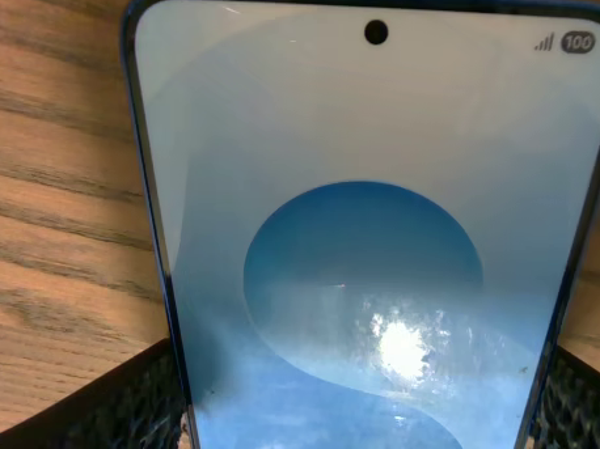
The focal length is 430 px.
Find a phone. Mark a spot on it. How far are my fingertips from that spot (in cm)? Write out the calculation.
Where the fingertips would meet: at (357, 364), depth ≈ 9.5 cm
Phone: at (377, 127), depth ≈ 6.6 cm
Ahead = object depth − fingertip depth = 6.6 − 9.5 = -2.9 cm
Right of the fingertips ≈ 0.3 cm
Down from the fingertips ≈ -4.7 cm
Straight-line distance = √(ahead² + right² + down²) = √((-2.9)² + 0.3² + (-4.7)²) = 5.5 cm
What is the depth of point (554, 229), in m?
0.072
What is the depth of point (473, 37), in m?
0.060
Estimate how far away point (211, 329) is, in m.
0.083
